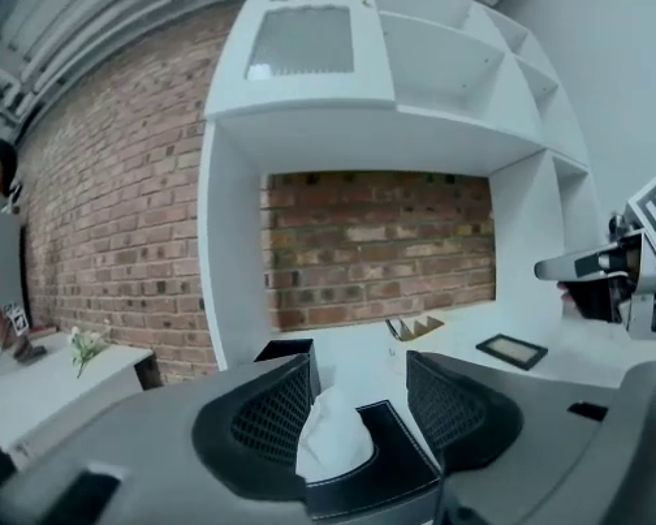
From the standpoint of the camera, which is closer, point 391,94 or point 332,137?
point 391,94

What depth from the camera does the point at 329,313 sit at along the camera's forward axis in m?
0.574

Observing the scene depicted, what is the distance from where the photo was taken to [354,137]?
13.05 inches

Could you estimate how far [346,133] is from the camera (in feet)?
1.048

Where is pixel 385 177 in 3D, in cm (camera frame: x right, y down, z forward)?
(17.2, -25.8, 54.8)

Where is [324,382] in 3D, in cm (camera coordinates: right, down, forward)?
(-1.2, 26.5, 40.0)

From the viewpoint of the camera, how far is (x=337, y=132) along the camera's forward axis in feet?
1.038

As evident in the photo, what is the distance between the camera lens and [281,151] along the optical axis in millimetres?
378

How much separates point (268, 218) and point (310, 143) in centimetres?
26.9

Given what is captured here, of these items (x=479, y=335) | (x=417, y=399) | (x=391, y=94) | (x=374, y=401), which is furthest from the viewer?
(x=479, y=335)

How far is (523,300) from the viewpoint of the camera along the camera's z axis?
1.238 ft

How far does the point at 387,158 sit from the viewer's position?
417mm

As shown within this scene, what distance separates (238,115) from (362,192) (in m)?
0.387

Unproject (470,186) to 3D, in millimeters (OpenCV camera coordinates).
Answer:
(482, -261, 542)

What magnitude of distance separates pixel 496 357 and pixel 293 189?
694 mm

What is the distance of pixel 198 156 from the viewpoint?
55.2 centimetres

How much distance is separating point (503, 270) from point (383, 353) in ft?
1.427

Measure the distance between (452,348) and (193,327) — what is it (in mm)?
750

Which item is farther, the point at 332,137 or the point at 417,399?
the point at 332,137

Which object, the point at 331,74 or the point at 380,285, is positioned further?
the point at 380,285

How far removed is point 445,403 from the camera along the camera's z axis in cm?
5.7

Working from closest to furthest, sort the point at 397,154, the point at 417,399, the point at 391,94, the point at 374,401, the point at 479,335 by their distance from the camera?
the point at 417,399
the point at 391,94
the point at 374,401
the point at 397,154
the point at 479,335

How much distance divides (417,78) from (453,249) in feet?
1.843
